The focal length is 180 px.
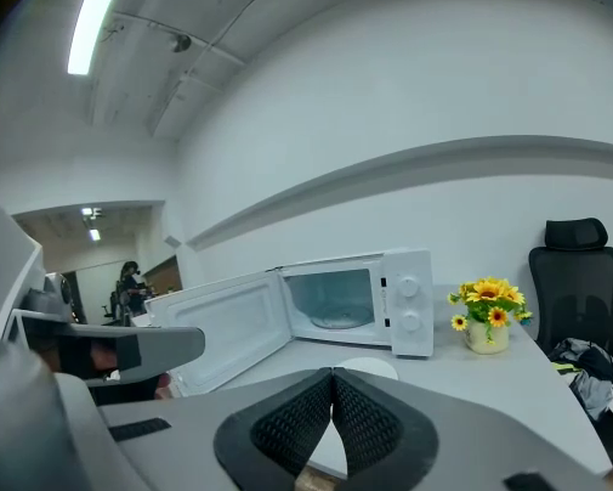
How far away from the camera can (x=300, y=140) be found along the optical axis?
118.5 centimetres

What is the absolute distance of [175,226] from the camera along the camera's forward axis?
240.4 cm

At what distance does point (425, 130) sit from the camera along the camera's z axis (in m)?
0.750

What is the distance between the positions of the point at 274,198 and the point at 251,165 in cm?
35.9

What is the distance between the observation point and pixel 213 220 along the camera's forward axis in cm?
188.6

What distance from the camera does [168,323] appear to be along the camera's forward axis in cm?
32.2

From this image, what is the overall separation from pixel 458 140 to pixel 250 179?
4.663ft

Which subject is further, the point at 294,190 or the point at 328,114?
the point at 294,190

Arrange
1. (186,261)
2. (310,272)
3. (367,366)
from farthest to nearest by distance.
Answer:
(186,261) > (310,272) > (367,366)

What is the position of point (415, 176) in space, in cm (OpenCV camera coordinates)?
(60.5, -41.3, 92.4)

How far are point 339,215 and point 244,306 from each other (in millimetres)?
910

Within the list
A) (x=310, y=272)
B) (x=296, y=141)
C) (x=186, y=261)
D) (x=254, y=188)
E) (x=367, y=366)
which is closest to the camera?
(x=367, y=366)

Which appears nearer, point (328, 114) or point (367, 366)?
point (367, 366)

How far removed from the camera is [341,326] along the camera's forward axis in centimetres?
50.0

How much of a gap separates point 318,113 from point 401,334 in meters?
1.305

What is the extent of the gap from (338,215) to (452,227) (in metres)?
0.704

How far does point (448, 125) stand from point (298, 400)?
114.3 centimetres

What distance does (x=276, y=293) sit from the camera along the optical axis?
0.552 m

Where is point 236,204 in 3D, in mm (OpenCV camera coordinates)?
(-625, -367, 1623)

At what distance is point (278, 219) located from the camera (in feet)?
5.045

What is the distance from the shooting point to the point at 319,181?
1.197m

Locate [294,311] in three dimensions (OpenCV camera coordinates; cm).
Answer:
(-4.4, 22.1, 59.2)

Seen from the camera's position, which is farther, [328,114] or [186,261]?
[186,261]
